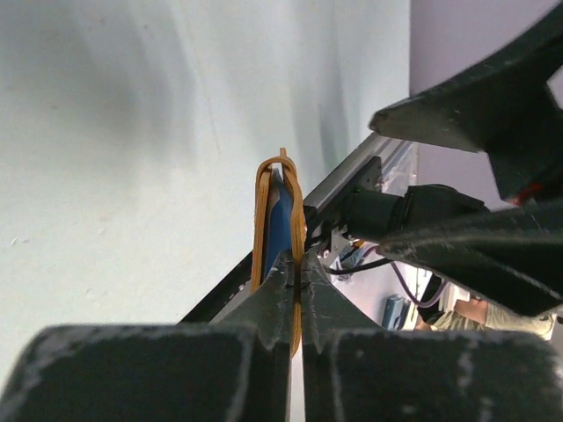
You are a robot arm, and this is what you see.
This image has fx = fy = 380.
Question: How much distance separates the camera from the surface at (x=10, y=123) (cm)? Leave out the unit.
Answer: 17.0

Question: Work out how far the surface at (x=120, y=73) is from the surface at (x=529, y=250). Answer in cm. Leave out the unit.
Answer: 21.4

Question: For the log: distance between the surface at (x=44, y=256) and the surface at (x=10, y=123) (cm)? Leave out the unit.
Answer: 6.4

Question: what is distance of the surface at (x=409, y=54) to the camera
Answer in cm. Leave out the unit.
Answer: 57.3

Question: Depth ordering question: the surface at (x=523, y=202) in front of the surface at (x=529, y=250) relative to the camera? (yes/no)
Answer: no

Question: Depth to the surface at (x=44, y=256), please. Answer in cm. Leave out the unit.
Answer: 19.2

